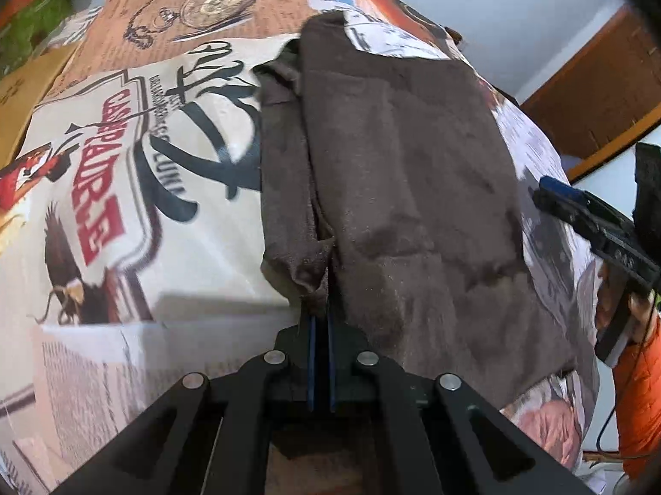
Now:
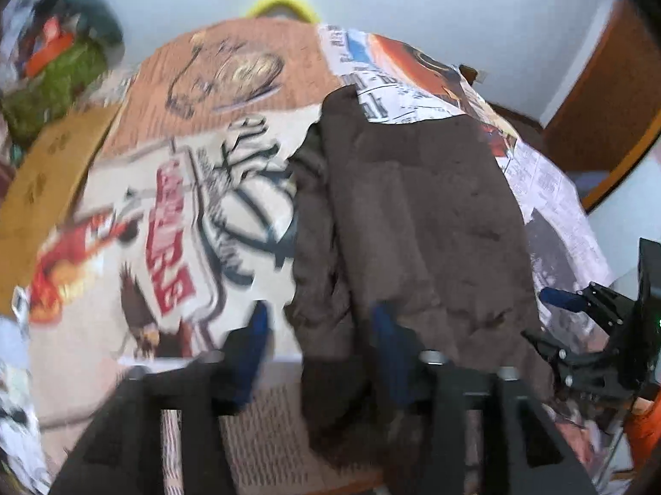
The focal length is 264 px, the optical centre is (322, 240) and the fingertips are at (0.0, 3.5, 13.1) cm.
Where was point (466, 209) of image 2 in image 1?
[459, 151]
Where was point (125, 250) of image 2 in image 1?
[54, 188]
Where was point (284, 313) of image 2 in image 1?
[239, 254]
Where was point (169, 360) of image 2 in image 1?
[95, 326]
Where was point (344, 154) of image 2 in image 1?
[323, 70]
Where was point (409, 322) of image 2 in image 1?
[400, 264]
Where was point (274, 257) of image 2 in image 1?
[225, 186]
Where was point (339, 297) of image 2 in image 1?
[313, 231]
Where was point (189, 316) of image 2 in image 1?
[115, 263]
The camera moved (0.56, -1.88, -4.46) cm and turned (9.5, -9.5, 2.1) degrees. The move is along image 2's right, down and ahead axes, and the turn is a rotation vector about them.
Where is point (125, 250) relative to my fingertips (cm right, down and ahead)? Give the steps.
Match in image 1: (54, 188)
Lens distortion: too large to triangulate
Estimated depth: about 18.8 cm
Right of the camera: about -17.6 cm
Down from the camera: about 0.9 cm
From the fingertips = (right, down, depth) - fingertips = (-17.6, 0.9, 18.8) - (0.0, 3.5, 13.1) = (-17.6, -2.6, 5.7) cm
If I closed now, would that point be between the fingertips? no
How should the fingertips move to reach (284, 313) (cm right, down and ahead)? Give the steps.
Match in image 1: (239, 254)
Lens distortion: too large to triangulate
Estimated depth: about 16.2 cm
Right of the camera: about -2.5 cm
Down from the camera: about 4.7 cm
From the fingertips = (right, down, depth) - fingertips = (-2.5, 4.7, 16.2) - (0.0, 3.5, 13.1) = (-2.5, 1.2, 3.1) cm
If I closed now, would that point be between the fingertips? no
